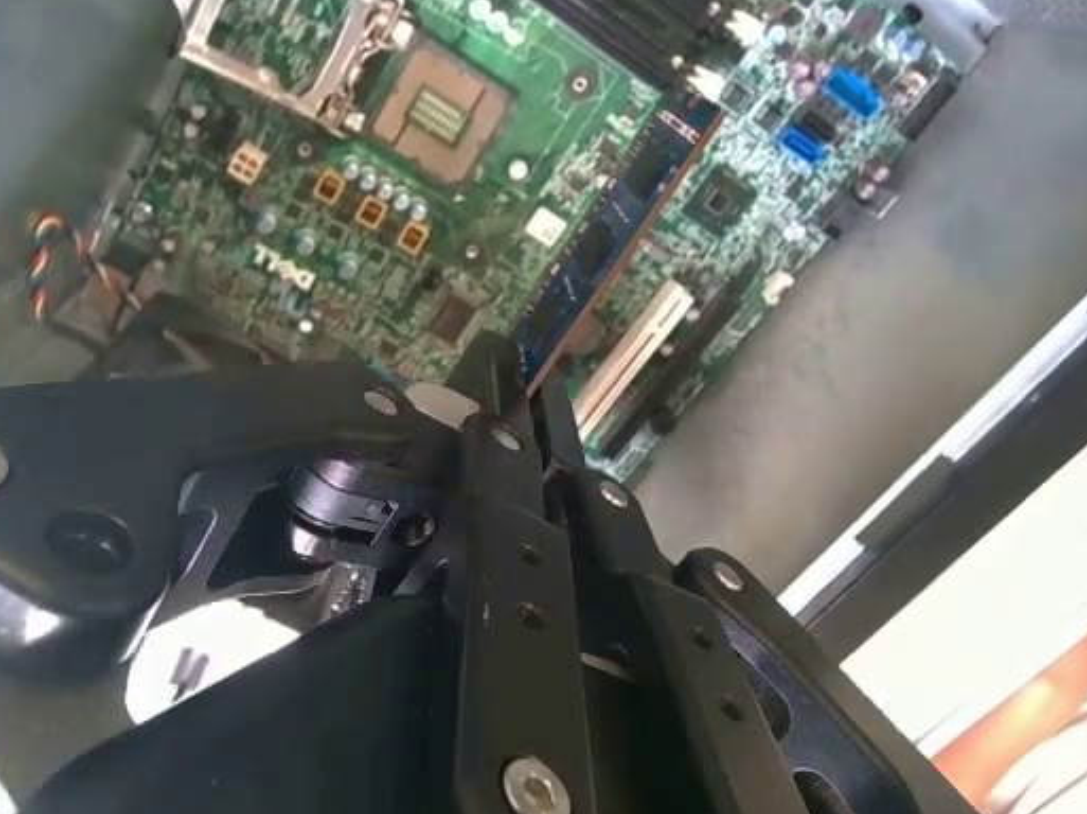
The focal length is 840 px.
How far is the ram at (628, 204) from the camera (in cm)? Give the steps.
Real size ≈ 5.4 cm
Endpoints: (522, 364), (701, 96)
Size in pixels = √((701 − 522)² + (364 − 96)²) = 322 px
Distance = focal length × real size ÷ size in pixels = 840 × 5.4 ÷ 322 = 14.1 cm
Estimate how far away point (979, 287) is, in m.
0.258
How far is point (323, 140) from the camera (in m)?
0.315
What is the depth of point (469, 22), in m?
0.297
